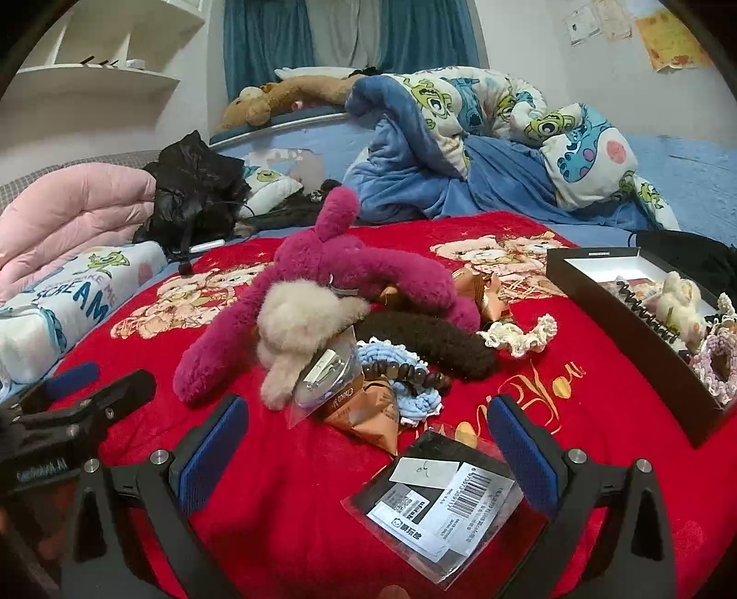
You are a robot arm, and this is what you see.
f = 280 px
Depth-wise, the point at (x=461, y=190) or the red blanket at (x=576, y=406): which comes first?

That would be the red blanket at (x=576, y=406).

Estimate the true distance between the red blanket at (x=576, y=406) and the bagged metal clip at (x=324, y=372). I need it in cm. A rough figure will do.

About 17 cm apart.

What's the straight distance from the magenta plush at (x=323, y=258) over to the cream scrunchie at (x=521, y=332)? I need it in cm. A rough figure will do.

roughly 16 cm

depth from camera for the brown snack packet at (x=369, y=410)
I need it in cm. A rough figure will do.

I'd say 15 cm.

